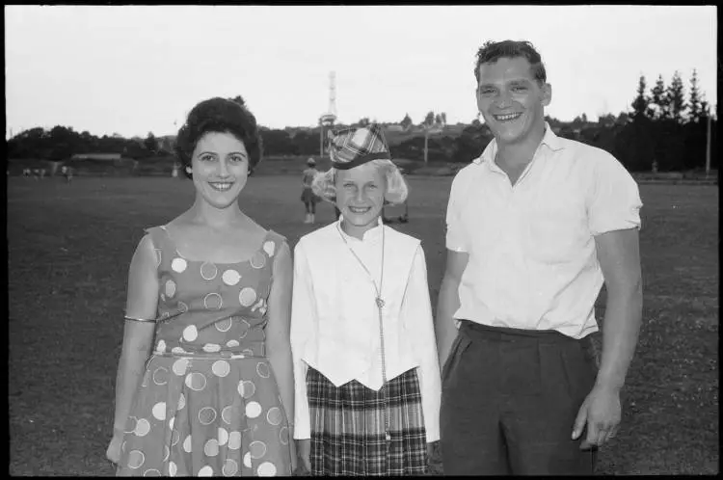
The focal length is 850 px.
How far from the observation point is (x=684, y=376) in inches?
253

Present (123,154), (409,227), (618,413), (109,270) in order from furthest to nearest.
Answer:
(409,227), (109,270), (123,154), (618,413)

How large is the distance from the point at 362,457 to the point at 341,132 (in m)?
1.14

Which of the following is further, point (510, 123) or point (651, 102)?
point (651, 102)

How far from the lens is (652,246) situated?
14.0 m

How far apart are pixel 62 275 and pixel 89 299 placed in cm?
179

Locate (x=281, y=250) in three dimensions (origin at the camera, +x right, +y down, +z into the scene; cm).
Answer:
(-27, 3, 283)

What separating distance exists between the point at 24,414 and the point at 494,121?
3886 millimetres

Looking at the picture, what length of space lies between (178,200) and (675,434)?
15496 mm

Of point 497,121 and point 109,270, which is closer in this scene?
point 497,121

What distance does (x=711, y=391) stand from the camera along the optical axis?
20.1ft

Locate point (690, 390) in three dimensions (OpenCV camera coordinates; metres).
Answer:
(2.35, 1.08, 6.04)

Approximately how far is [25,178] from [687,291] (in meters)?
8.10

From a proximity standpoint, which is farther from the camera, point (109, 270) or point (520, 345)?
point (109, 270)

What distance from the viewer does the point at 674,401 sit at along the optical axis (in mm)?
5793

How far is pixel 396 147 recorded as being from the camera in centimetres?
367

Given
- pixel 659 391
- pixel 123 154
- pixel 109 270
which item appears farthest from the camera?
pixel 109 270

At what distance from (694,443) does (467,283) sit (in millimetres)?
2862

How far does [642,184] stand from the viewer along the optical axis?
9.45 meters

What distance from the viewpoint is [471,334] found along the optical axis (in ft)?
9.39

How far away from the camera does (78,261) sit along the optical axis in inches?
463

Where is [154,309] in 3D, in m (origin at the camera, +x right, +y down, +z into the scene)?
(-0.67, 0.23, 2.76)

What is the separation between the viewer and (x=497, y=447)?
9.18 feet
